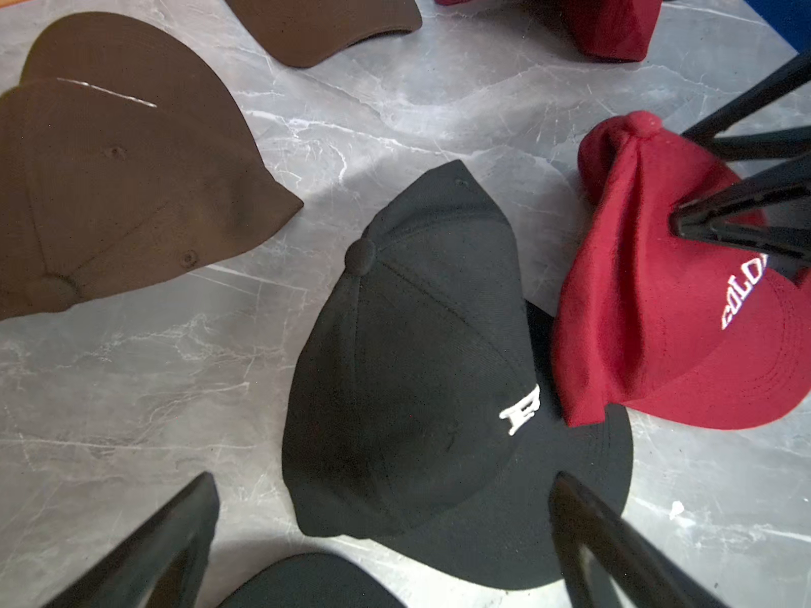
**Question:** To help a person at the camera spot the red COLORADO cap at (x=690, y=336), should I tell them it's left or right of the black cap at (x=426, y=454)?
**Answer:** right

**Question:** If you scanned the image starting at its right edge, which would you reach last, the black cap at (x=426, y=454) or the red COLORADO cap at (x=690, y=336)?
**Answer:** the black cap

